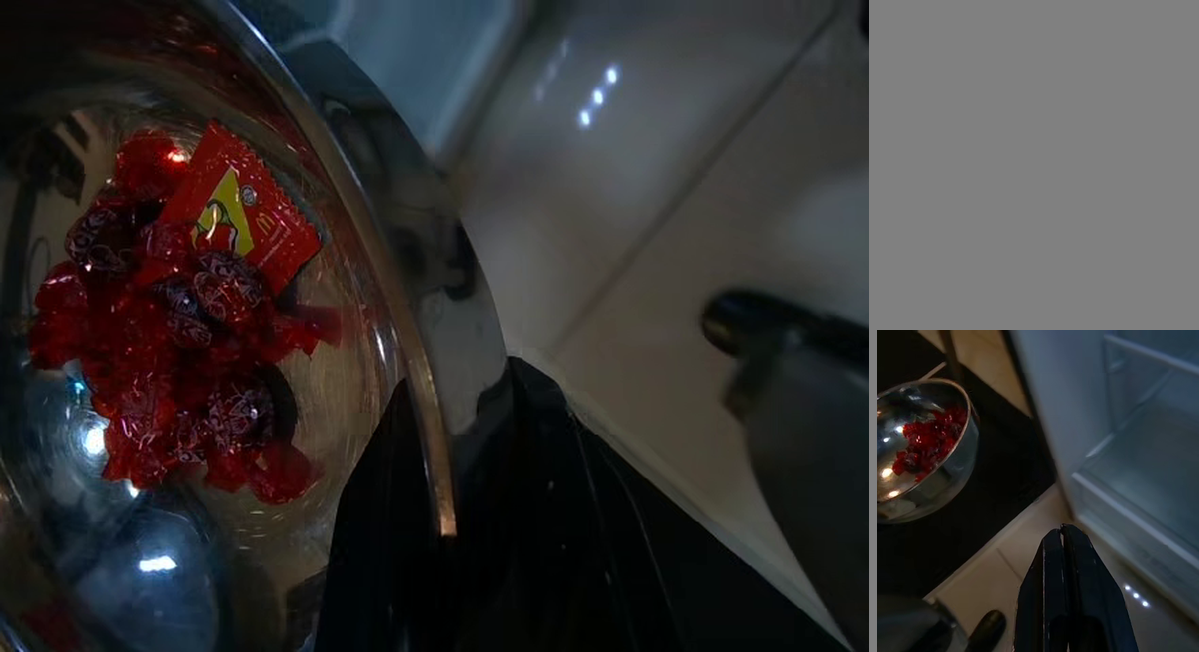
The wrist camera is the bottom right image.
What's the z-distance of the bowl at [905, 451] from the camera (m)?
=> 0.313 m
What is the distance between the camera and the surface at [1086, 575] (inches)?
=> 3.0 in
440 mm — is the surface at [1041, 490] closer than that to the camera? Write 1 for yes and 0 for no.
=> 0
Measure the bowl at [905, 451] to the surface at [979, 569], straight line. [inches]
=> 22.8 in
